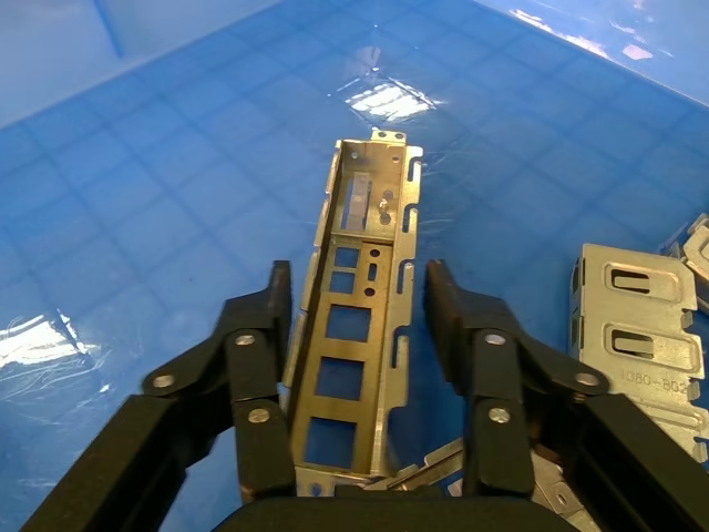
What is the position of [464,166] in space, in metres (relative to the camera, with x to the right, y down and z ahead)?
(0.049, -0.044, 0.219)

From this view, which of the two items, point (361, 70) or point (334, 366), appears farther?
point (361, 70)

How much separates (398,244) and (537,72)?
158 millimetres

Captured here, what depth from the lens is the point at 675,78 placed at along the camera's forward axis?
248 millimetres

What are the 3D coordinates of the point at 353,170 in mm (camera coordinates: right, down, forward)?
(0, -40, 201)

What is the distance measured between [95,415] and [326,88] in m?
0.184

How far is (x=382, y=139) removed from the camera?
19.6 cm

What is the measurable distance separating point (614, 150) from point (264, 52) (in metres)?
0.185

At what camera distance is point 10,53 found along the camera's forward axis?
211 millimetres

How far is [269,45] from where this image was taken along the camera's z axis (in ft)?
0.883

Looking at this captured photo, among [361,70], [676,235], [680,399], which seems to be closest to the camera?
[680,399]

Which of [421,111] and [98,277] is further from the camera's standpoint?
[421,111]

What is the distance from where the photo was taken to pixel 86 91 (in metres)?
0.243

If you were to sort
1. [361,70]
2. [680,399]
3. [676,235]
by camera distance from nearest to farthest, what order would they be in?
[680,399], [676,235], [361,70]

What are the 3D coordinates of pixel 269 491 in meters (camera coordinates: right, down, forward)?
(-0.014, 0.037, 0.077)

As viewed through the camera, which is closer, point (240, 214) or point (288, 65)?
point (240, 214)

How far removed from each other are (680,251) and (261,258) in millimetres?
151

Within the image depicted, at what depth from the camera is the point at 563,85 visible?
0.253m

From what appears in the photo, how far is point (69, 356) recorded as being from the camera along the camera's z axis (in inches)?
6.35

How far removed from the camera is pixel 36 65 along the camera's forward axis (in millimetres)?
221

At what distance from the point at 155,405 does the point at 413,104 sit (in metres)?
0.196

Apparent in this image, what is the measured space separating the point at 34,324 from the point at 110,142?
96 mm

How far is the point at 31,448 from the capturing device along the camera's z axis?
0.144 meters
